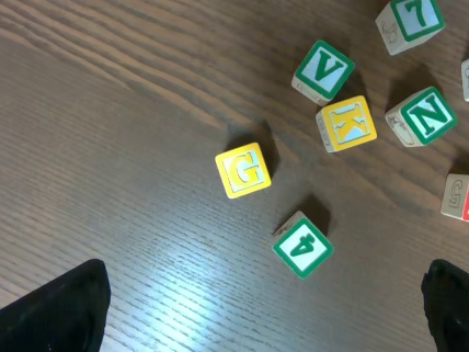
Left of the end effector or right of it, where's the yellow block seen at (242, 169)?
left

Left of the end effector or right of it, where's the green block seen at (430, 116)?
right

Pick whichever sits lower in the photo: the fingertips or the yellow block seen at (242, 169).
The fingertips

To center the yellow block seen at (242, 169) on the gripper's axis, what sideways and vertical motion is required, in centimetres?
1.3 left, then 3.9 down

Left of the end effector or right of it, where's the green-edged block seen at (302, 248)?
right

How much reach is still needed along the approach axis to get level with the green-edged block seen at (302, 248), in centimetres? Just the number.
11.1

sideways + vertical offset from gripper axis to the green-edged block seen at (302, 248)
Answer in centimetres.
2.6 right, then 8.4 down

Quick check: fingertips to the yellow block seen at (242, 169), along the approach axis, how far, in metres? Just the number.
0.134

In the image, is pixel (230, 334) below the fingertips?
Yes

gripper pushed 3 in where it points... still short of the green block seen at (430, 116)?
Yes

